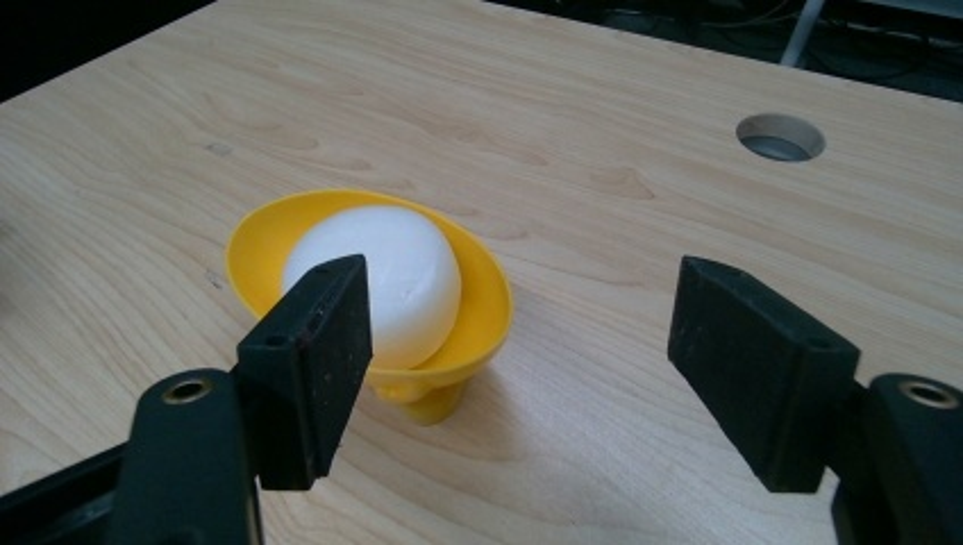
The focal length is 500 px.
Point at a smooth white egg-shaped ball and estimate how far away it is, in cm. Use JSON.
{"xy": [389, 232], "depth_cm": 18.6}
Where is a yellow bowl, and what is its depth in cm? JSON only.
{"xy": [423, 389], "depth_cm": 16.9}
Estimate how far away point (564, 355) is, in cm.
22.0
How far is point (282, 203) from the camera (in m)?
0.218
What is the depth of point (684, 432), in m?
0.194
